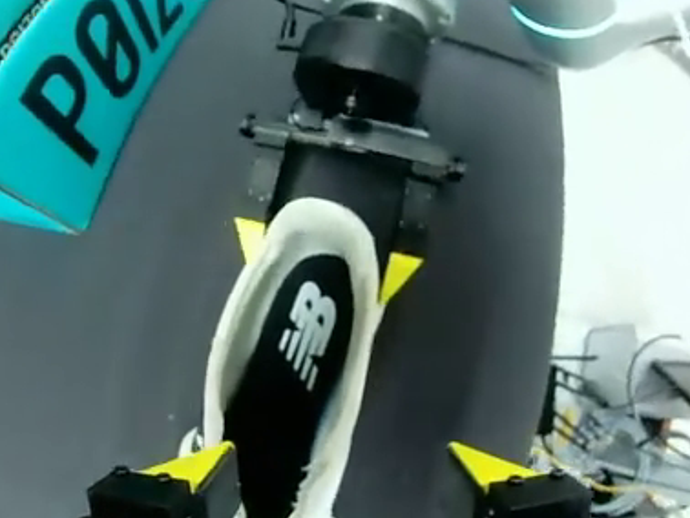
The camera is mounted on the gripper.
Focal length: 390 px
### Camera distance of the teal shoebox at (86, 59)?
In this image, the depth of the teal shoebox at (86, 59) is roughly 0.206 meters.

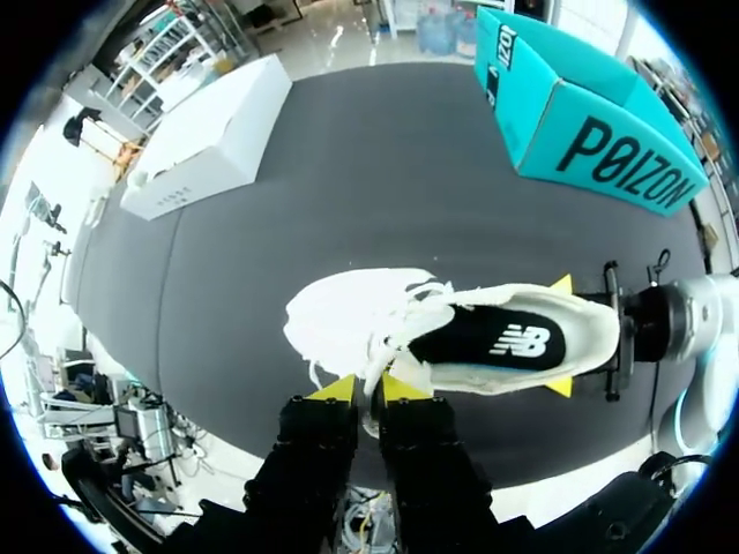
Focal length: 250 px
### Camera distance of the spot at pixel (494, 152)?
In this image, the depth of the spot at pixel (494, 152) is roughly 0.265 meters.

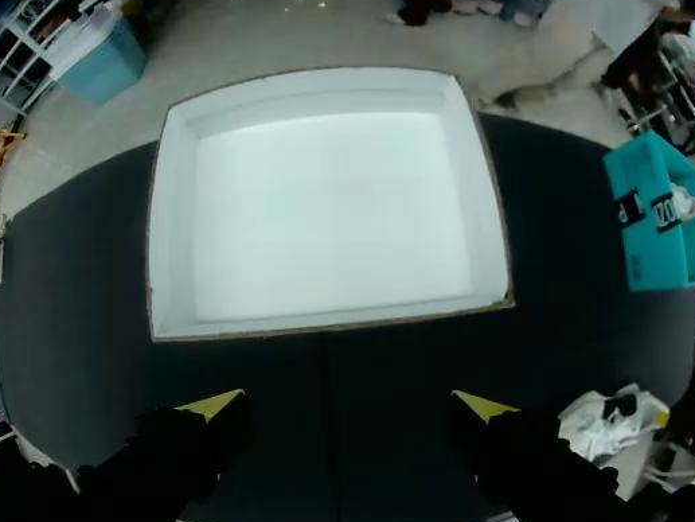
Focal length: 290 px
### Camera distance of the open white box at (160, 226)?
In this image, the depth of the open white box at (160, 226) is roughly 0.273 meters.

